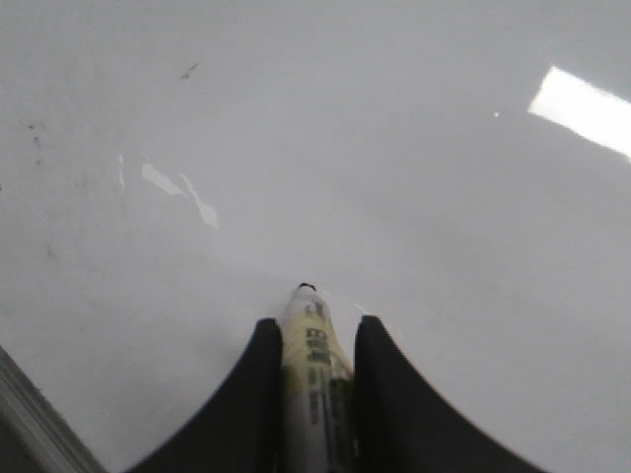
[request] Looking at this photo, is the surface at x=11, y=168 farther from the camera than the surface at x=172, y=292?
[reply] yes
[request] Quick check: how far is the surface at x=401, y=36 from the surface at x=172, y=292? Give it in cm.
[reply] Roughly 13.9 cm in a straight line.
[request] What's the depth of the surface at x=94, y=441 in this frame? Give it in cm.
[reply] The depth is 20.4 cm.
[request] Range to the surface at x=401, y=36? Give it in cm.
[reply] Around 19.0 cm.
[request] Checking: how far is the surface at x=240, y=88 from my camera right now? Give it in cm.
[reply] Close to 20.7 cm.
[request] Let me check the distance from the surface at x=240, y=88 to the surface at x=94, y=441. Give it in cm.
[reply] It's about 16.1 cm.
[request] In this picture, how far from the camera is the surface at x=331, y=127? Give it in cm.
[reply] About 19.3 cm from the camera.
